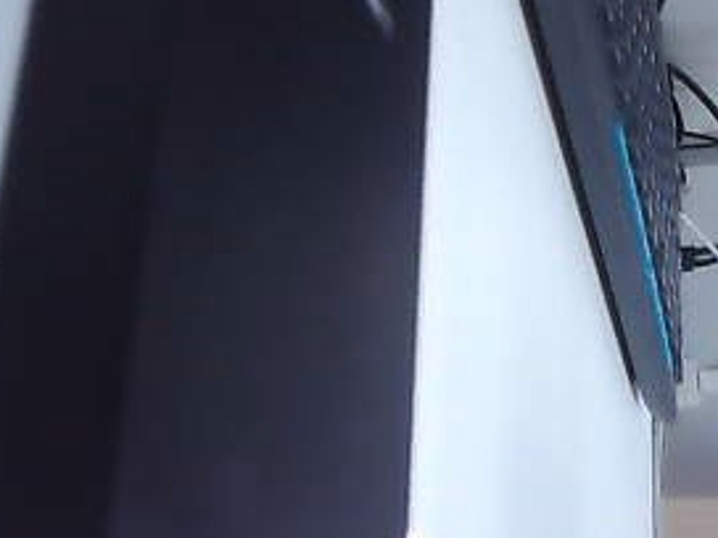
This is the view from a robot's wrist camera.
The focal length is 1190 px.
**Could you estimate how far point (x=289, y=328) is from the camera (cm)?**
Approx. 12.4 centimeters.

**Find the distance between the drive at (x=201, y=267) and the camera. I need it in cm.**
Approx. 10.6 centimeters.

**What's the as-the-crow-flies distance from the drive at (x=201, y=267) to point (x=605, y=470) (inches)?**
Approx. 14.2 inches.

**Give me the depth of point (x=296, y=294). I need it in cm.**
Approx. 12.7 centimeters.

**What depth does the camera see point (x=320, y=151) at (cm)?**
Approx. 13.4 centimeters.

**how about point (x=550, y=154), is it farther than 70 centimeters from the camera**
No.

